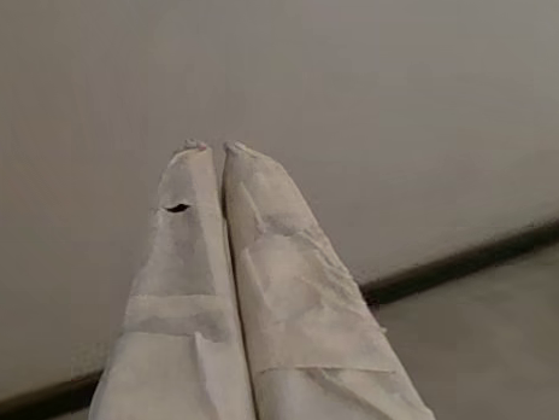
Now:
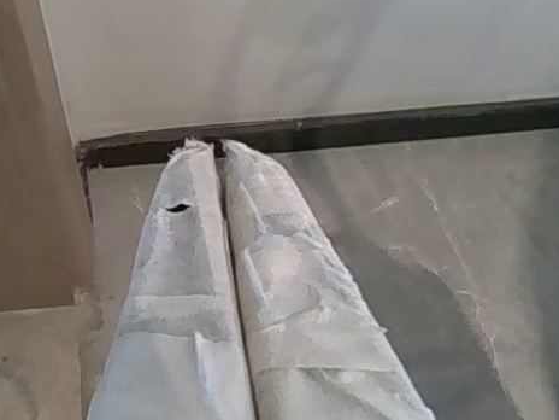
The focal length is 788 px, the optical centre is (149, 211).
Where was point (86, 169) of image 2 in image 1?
out of view
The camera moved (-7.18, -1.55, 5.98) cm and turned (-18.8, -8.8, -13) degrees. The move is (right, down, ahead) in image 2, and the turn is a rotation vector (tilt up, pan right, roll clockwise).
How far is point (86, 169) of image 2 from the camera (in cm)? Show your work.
Same point in image 1: out of view, so can't triangulate
Depth ≈ 82.1 cm
